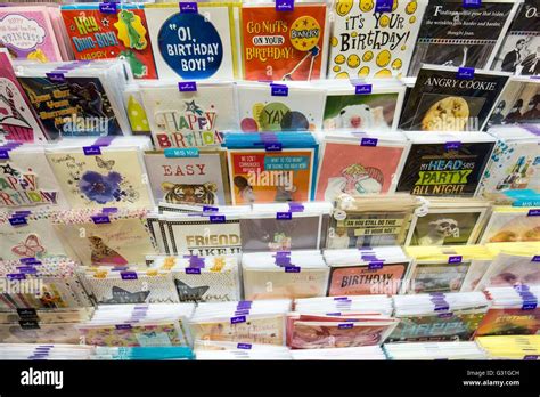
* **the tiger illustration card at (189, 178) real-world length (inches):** 6
